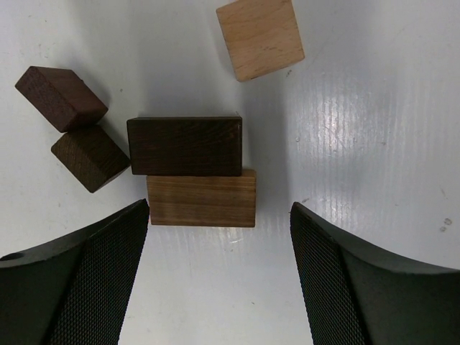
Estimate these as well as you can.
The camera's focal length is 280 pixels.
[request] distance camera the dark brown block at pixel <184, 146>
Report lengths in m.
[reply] approx. 0.144 m
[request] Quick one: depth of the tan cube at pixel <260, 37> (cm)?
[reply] approx. 11.2 cm
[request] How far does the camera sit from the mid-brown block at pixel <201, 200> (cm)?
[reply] approx. 15.1 cm
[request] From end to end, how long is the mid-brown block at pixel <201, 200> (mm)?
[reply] approx. 58 mm
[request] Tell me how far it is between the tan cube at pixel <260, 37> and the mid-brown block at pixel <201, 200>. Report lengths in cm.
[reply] approx. 8.4 cm
